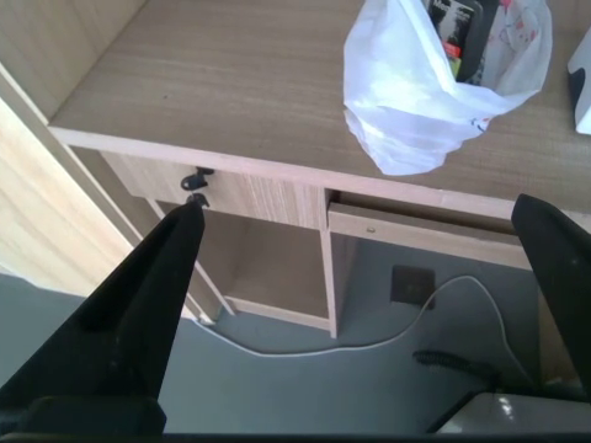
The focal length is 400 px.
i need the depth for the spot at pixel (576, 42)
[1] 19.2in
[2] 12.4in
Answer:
1
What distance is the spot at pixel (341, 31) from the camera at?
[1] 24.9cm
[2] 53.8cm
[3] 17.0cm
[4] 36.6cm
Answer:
2
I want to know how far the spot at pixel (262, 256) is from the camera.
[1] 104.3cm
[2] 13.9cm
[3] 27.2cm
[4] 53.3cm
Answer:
1
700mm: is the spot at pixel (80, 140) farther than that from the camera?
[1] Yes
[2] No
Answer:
2
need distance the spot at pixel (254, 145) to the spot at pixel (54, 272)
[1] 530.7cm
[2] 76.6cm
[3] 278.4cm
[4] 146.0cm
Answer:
2
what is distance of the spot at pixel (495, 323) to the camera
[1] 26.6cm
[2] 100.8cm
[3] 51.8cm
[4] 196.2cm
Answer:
2
